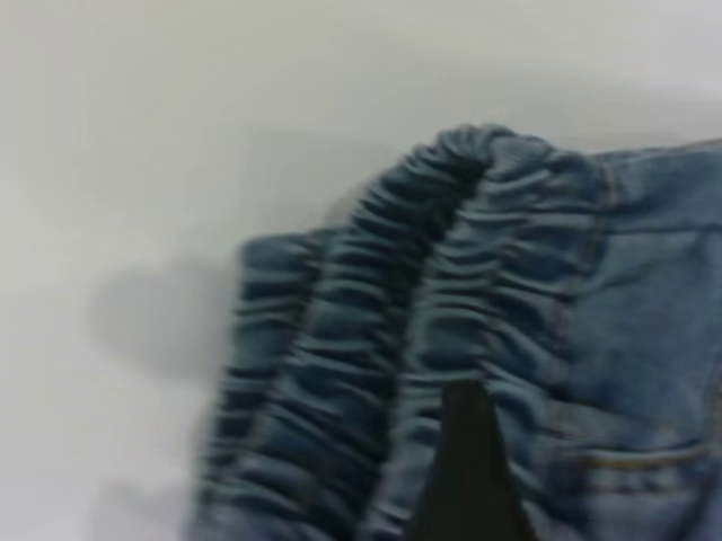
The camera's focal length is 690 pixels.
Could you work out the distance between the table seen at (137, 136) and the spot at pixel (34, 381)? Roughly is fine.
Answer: 75 mm
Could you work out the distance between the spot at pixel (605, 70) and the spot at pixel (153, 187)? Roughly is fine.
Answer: 152 mm
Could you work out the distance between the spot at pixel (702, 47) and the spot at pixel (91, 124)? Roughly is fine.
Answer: 204 mm
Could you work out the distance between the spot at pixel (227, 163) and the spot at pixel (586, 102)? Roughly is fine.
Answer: 120 mm
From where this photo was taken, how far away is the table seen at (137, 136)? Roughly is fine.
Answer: 203 mm
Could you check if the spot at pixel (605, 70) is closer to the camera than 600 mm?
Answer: yes
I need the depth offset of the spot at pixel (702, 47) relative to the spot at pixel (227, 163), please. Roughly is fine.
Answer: 36 mm
